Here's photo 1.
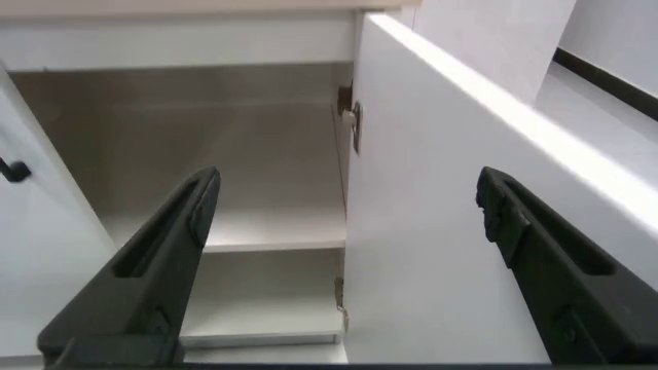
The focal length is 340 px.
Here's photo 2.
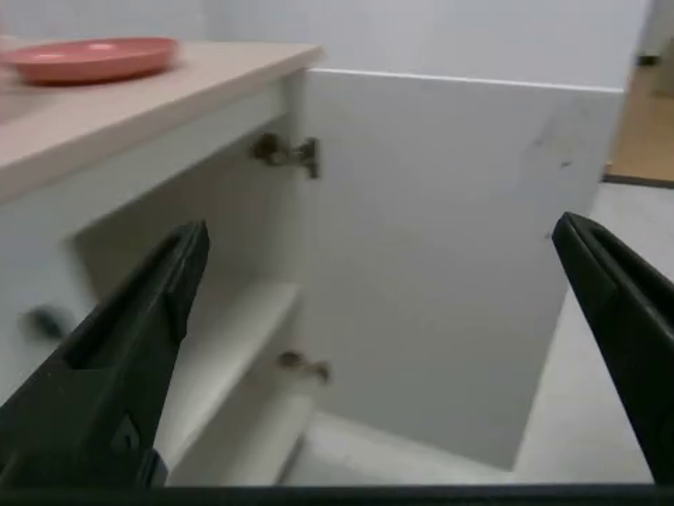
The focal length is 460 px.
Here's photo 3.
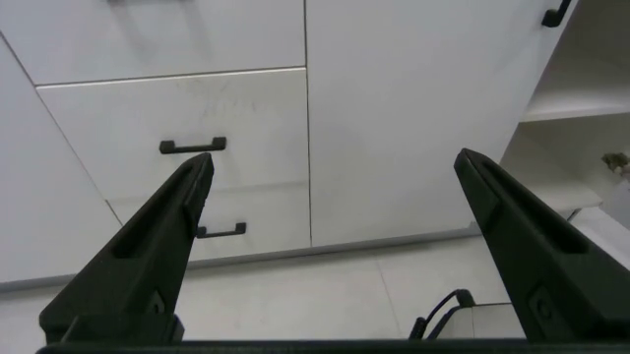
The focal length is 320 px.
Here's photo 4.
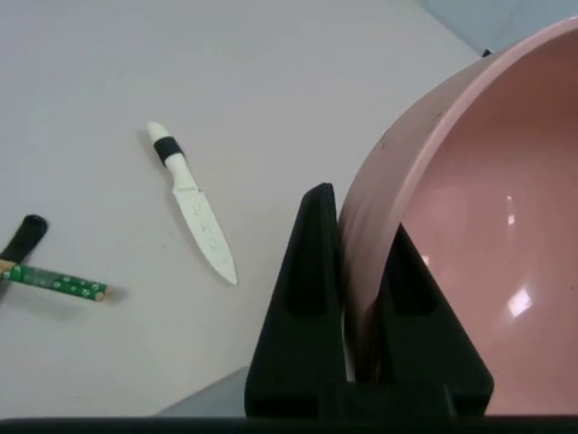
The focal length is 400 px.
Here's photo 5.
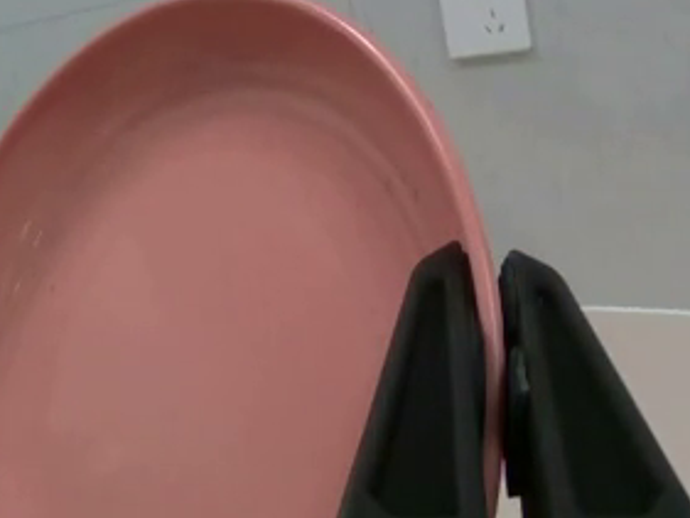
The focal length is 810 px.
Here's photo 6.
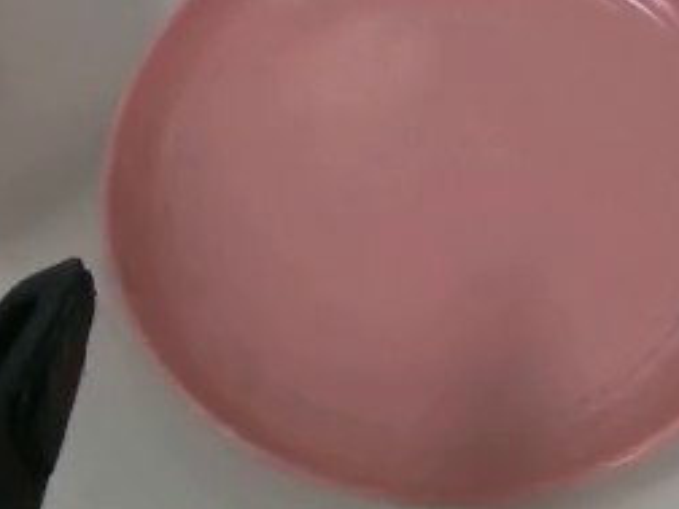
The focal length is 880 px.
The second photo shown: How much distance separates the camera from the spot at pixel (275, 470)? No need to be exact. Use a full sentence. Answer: Measured from the camera, the spot at pixel (275, 470) is 78 cm away.
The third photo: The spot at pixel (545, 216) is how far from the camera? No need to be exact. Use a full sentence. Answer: The spot at pixel (545, 216) lies at roughly 9 cm from the camera.
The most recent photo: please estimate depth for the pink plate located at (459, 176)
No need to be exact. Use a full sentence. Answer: Looking through the camera, the pink plate located at (459, 176) is about 23 cm away.
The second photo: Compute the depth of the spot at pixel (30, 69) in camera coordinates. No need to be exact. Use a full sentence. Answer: Seen from the camera, the spot at pixel (30, 69) lies at a depth of 43 cm.
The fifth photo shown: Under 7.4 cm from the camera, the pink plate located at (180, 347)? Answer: no
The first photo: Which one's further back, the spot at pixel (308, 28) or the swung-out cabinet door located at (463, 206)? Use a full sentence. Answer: Between the spot at pixel (308, 28) and the swung-out cabinet door located at (463, 206), the greater distance from the camera belongs to the spot at pixel (308, 28).
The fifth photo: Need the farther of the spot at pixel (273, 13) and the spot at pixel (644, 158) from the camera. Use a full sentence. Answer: Of the spot at pixel (273, 13) and the spot at pixel (644, 158), the one sitting further away is the spot at pixel (644, 158).
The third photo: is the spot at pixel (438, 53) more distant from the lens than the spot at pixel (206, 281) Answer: no
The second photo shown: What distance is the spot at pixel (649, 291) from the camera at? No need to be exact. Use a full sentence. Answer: As far as I can tell, the spot at pixel (649, 291) is 10 cm from the camera.
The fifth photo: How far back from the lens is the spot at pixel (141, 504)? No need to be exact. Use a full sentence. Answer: The depth of the spot at pixel (141, 504) is 17 cm.
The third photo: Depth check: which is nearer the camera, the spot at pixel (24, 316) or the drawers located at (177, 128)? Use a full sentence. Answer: Between the spot at pixel (24, 316) and the drawers located at (177, 128), the lens is nearest to the drawers located at (177, 128).
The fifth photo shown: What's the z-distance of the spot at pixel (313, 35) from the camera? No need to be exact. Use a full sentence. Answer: The camera is separated from the spot at pixel (313, 35) by 15 cm.
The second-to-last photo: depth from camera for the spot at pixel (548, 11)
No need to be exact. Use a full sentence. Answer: The camera depth at the spot at pixel (548, 11) is 69 cm.
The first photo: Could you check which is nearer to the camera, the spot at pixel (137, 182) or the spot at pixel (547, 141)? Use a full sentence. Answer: Looking at the spot at pixel (137, 182) and the spot at pixel (547, 141), what sits nearer the lens is the spot at pixel (547, 141).
